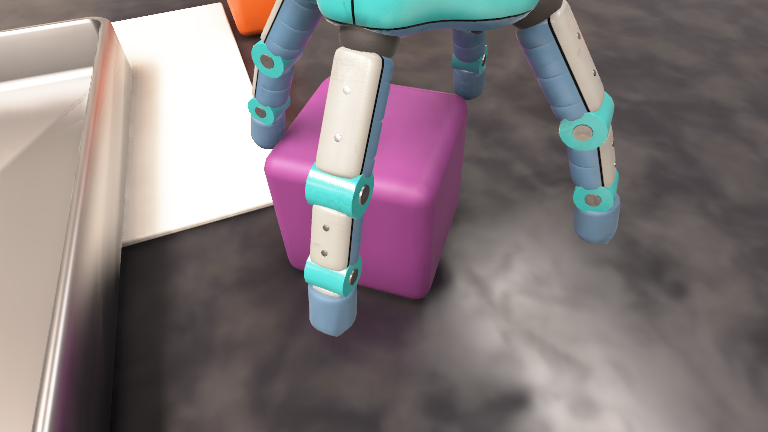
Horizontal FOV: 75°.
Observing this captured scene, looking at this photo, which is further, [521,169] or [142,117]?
[142,117]

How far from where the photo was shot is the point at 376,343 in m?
0.246

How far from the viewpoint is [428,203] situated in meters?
0.207

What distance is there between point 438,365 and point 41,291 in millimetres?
209

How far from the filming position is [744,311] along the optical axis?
251mm

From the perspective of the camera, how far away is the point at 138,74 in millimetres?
414

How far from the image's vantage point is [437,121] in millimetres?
234

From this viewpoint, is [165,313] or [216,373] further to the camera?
[165,313]

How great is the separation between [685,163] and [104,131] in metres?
0.368

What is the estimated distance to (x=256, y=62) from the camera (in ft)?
0.645

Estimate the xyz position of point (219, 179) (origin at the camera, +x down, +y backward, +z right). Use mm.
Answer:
(-23, -323, -106)

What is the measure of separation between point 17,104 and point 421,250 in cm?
35.1

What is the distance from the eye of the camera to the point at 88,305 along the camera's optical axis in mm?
225

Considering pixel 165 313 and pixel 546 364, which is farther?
pixel 165 313

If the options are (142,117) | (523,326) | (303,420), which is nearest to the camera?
(303,420)

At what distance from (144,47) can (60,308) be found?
31.4 cm

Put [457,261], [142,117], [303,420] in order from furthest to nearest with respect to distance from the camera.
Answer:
1. [142,117]
2. [457,261]
3. [303,420]

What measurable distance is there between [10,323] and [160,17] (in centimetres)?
34.0

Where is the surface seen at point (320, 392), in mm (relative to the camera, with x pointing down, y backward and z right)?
(81, -230, -29)

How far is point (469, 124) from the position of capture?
0.363 meters

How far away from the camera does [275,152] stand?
223 millimetres

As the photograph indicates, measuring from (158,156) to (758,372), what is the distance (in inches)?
14.21

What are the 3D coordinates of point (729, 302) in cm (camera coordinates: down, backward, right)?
(4.4, -25.5, 17.6)
